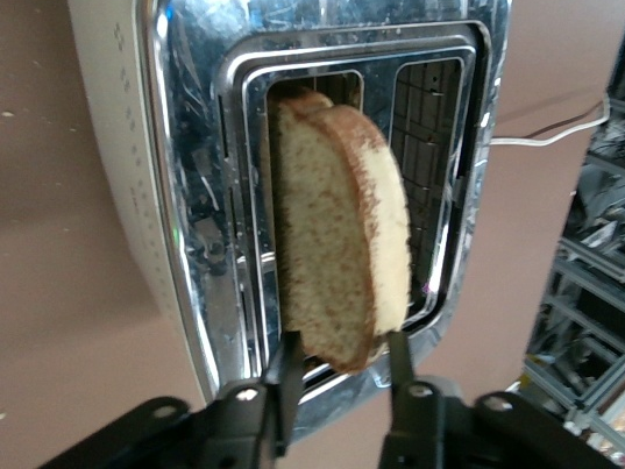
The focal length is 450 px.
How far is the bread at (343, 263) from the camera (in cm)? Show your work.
Physical span ≈ 10.1 cm
Edge pixels: (336, 105), (348, 373)
Apparent span = sqrt((348 - 336)^2 + (373 - 105)^2) = 268 px
Depth = focal length * physical span / apparent span = 450 * 10.1 / 268 = 17.0 cm
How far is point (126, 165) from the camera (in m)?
0.182
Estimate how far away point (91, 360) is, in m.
0.334
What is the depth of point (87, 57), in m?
0.212
